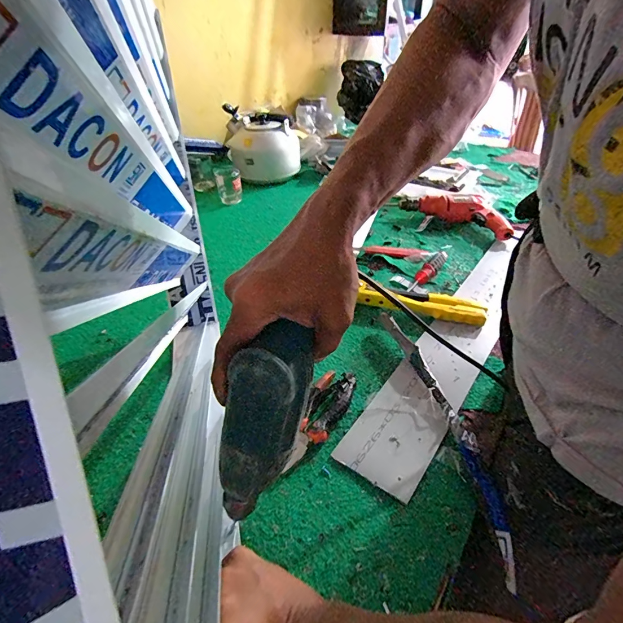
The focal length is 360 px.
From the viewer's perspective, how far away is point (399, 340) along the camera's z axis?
579mm

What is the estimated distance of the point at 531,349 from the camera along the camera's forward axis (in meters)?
0.376

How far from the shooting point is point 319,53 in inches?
65.45

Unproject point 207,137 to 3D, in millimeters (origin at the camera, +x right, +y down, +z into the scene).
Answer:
(-392, -659, 1367)

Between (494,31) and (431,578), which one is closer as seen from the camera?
(494,31)

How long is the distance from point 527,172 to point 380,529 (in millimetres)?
1183

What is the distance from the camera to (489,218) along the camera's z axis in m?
0.834

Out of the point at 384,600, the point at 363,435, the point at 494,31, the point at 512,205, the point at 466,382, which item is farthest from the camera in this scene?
the point at 512,205

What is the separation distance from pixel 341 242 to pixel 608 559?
366mm

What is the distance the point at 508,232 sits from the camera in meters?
0.796

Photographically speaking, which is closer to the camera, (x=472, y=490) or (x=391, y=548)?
(x=391, y=548)

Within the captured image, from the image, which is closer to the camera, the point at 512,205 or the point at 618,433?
the point at 618,433

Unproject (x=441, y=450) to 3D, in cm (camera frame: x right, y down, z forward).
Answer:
(15.8, 17.0, 44.1)

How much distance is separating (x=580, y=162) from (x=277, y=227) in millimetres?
762

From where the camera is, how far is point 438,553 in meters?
0.361

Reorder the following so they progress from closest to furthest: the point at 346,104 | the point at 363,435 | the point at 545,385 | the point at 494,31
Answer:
the point at 494,31
the point at 545,385
the point at 363,435
the point at 346,104

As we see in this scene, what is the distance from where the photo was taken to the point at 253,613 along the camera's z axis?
27.1 cm

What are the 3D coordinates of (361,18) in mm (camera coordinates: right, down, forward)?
(220, -1286, 1589)

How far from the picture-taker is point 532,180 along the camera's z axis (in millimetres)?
1097

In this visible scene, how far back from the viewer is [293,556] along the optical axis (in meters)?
0.365

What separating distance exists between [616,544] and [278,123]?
3.827ft

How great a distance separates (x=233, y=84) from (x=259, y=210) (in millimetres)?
747

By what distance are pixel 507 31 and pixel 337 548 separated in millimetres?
490
